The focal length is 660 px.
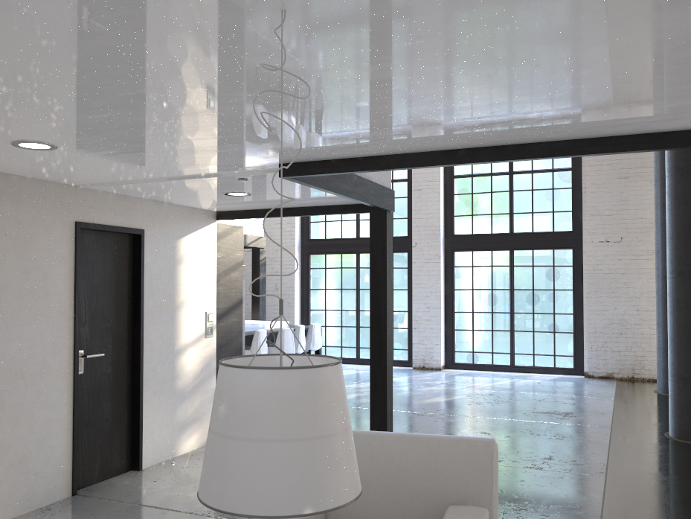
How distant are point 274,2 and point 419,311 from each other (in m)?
10.8

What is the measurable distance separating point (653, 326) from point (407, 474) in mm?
8908

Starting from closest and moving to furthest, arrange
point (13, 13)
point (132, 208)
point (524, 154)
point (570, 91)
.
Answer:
point (13, 13) < point (570, 91) < point (524, 154) < point (132, 208)

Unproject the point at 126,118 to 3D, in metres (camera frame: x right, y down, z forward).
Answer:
(-0.98, -0.63, 2.95)

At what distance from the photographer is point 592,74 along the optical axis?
7.68ft

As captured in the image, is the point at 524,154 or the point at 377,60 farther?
the point at 524,154

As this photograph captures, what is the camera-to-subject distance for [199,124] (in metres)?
3.07

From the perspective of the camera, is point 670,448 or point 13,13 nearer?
point 13,13

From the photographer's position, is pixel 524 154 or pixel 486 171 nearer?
pixel 524 154

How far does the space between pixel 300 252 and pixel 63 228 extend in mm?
8871

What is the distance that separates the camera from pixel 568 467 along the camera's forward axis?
559 cm

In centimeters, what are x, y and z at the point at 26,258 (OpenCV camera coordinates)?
(-218, -1, 450)

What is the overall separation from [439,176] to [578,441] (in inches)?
261

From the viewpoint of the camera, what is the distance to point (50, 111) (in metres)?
2.84

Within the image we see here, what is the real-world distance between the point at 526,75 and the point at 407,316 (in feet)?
34.3

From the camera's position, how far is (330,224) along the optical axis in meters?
13.4

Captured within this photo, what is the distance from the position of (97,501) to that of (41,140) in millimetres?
2681

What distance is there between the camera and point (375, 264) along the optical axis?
5.77 m

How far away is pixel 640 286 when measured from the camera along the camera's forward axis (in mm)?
10841

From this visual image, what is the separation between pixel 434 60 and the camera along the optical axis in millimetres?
2204

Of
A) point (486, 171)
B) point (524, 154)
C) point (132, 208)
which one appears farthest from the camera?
point (486, 171)

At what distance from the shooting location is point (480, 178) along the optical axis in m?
12.3

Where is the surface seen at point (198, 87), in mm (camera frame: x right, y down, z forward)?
(-554, -649, 2501)
